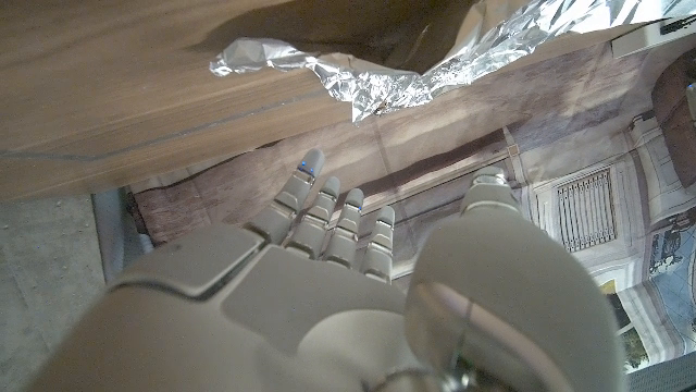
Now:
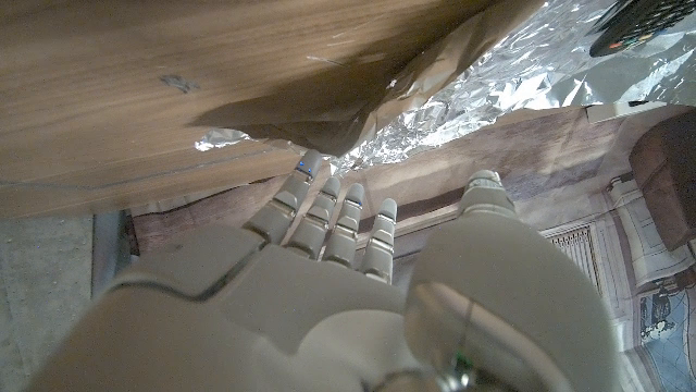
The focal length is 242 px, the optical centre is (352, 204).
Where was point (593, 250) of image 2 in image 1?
[611, 193]
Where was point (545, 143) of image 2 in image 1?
[567, 83]
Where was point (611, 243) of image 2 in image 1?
[630, 184]
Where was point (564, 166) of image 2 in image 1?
[586, 107]
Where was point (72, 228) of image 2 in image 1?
[70, 209]
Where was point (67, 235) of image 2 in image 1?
[68, 218]
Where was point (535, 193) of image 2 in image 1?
[556, 138]
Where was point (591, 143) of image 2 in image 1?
[614, 80]
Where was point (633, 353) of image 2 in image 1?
[641, 287]
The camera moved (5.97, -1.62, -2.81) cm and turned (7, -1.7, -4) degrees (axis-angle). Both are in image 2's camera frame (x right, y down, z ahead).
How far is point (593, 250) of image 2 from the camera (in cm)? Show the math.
Match in image 1: (611, 193)
Lens distortion: small
Corrected for the turn = (611, 193) rotated by (-7, 1.7, 4) degrees = (628, 242)
Disparity in x = 628 - 593 = 35 px
Pixels from centre = 628 - 352 = 276 px
Depth = (focal length × move right - pixels from centre × move ahead) / disparity = (242 × 5.97 - 276 × (-2.81)) / 35 = (1444.74 - (-775.56)) / 35 = 2220.3 / 35 = 63.4 cm
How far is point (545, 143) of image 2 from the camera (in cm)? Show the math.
Match in image 1: (567, 83)
Lens distortion: small, but non-square pixels can throw off triangulation
Depth ≈ 65.9 cm
